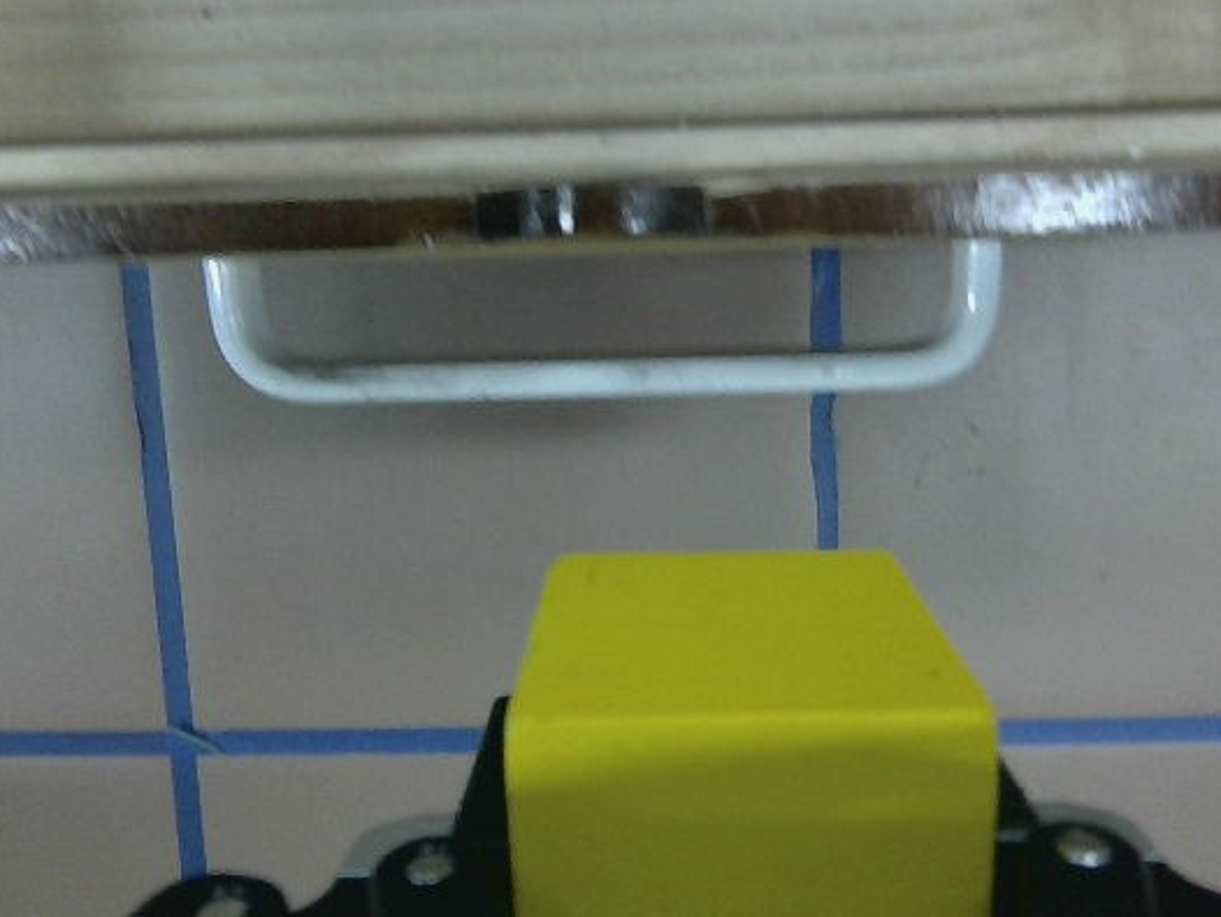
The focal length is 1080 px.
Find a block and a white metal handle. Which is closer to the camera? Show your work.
Block: pixel (750, 732), depth ≈ 11.2 cm
White metal handle: pixel (254, 354), depth ≈ 23.5 cm
Depths: 11.2 < 23.5
Answer: block
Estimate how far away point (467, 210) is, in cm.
19.1
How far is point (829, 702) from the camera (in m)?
0.114
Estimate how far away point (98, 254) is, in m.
0.194
